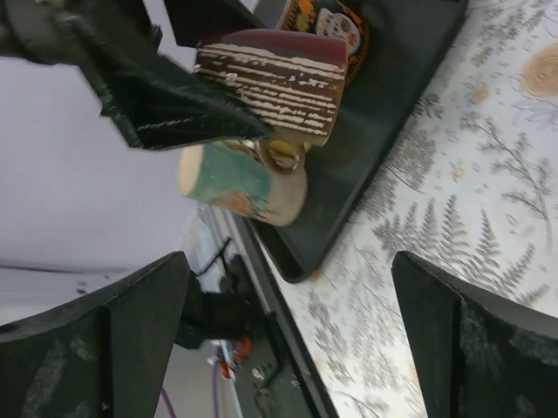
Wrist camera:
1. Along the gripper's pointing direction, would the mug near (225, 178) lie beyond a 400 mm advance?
No.
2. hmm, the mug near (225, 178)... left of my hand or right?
Left.
